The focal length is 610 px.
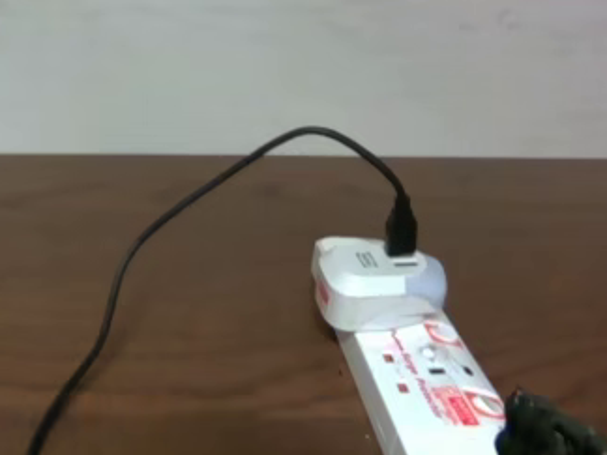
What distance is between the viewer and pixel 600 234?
0.55 meters

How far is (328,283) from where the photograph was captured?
350 millimetres

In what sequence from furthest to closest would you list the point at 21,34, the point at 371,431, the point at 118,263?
the point at 21,34 > the point at 118,263 > the point at 371,431

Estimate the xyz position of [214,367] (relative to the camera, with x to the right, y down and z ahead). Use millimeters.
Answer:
(-51, 81, 346)

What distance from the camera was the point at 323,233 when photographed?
498mm

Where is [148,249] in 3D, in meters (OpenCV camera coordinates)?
(-0.117, 0.017, 0.448)

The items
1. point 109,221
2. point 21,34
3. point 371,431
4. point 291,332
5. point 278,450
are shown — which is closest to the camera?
point 278,450

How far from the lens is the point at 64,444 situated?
0.927ft

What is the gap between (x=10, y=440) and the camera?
278 mm

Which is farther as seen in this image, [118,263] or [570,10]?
[570,10]

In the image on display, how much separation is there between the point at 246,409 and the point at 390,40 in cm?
40.5

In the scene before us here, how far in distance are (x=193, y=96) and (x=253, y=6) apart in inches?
3.87

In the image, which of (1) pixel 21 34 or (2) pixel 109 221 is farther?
(1) pixel 21 34

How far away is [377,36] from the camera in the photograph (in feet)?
1.96

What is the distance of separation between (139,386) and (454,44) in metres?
0.45

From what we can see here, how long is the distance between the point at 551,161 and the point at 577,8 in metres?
0.15

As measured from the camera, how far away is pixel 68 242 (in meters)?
0.44

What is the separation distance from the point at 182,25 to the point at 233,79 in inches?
2.75

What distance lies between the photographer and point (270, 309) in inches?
15.82

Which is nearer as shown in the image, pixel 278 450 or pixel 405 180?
pixel 278 450

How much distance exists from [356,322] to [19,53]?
1.319ft

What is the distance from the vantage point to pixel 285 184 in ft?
1.88

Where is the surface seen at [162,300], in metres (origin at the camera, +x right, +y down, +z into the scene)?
(-0.094, 0.049, 0.395)
